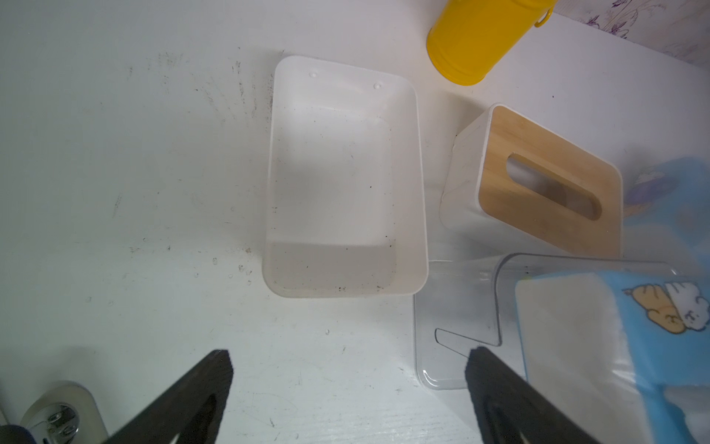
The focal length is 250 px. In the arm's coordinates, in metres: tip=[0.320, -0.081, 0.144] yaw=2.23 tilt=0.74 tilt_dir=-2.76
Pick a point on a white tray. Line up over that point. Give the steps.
White tray: pixel (346, 224)
Going straight down, the gripper lands at: (313, 316)
Gap right in the picture ≈ 0.030 m
Gap up in the picture ≈ 0.081 m
Picture right, in the arm's axes = (cos(yaw), sin(yaw)) = (cos(2.23), sin(2.23)) = (-0.612, 0.790)
Picture up, in the arm's axes = (-sin(yaw), cos(yaw)) = (-0.790, -0.612)
Move = gap right × picture right + gap up × picture up = 0.030 × (-0.612, 0.790) + 0.081 × (-0.790, -0.612) = (-0.082, -0.026) m
Goal = tip + move = (0.320, -0.081) + (-0.082, -0.026) = (0.238, -0.107) m
Length of the move = √((-0.082)² + (-0.026)²) = 0.086 m
Lined up before the move (within 0.02 m)? 0.086 ≥ 0.02, so no
